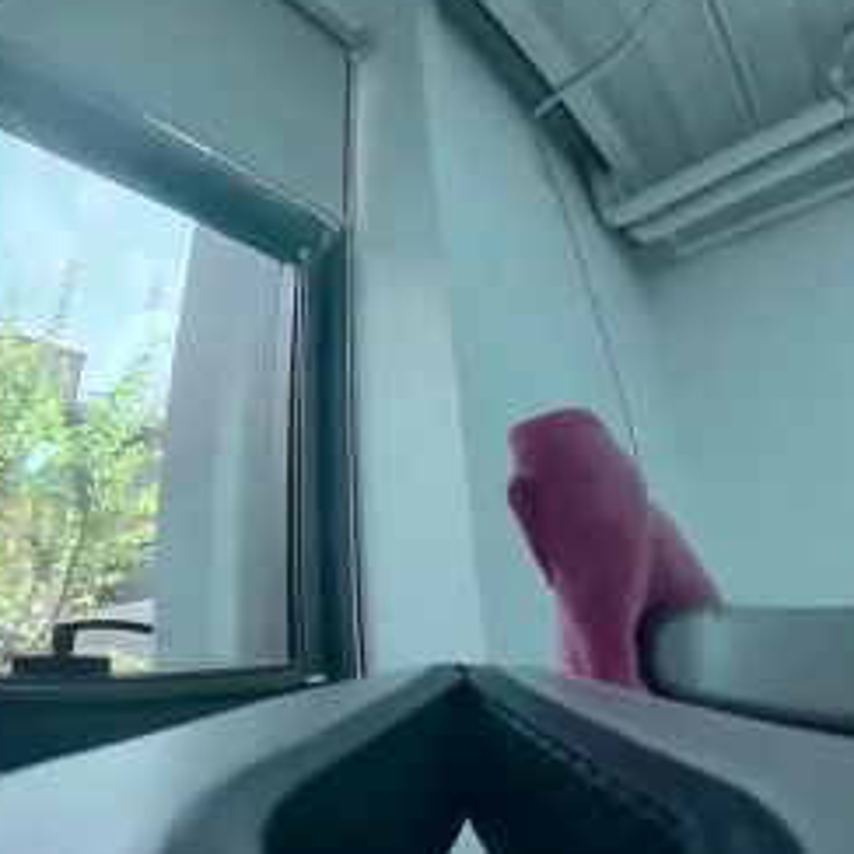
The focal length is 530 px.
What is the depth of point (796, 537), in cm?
163.3
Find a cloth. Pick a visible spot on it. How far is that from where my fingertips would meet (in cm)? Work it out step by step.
Where the fingertips would meet: at (492, 642), depth ≈ 11.0 cm
Cloth: at (600, 533), depth ≈ 11.8 cm
Forward = object depth − fingertip depth = 11.8 − 11.0 = 0.8 cm
Right of the fingertips ≈ 2.6 cm
Down from the fingertips ≈ -2.2 cm
Total distance = √(forward² + right² + down²) = √(0.8² + 2.6² + (-2.2)²) = 3.5 cm
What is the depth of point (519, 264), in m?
1.120
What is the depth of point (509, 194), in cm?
122.3
